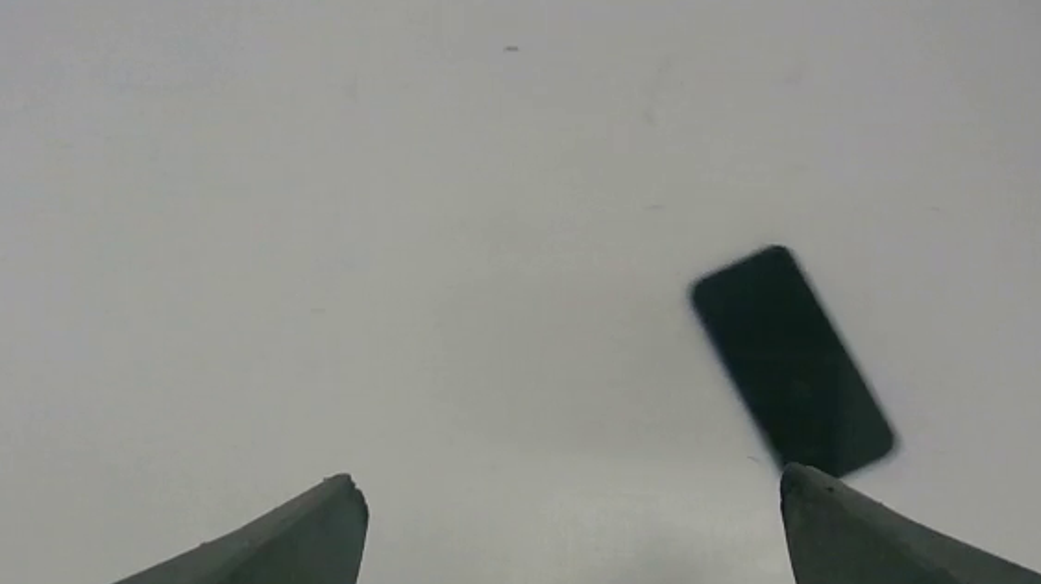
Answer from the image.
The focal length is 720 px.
Prompt: How wide must the gripper open to fit around the phone at <812, 407>? [inches] A rough figure will do. Reply in plain English.
Response: Somewhere near 3in.

Prompt: How far does the phone at <812, 407> extend at its longest? [inches] A rough figure will do. Reply in plain English.
Response: Roughly 6in.

Prompt: Report the depth value at the phone at <812, 407>. [inches] A rough figure will do. Reply in plain English.
Response: I'd estimate 17in.

